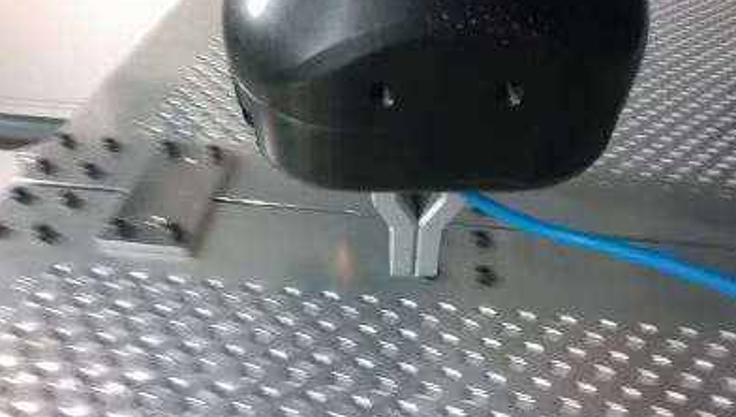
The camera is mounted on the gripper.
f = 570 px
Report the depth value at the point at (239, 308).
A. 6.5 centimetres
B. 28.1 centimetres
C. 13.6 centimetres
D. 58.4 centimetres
B
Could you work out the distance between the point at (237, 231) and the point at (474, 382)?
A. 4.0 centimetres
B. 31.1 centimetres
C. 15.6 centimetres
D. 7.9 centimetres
C
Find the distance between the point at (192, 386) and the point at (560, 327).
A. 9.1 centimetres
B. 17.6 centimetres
B
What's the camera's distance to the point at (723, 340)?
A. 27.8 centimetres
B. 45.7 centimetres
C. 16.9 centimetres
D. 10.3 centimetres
A
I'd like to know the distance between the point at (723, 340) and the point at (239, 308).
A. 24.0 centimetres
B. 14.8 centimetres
A
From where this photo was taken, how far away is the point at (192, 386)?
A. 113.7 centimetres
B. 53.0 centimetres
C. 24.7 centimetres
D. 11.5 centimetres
C
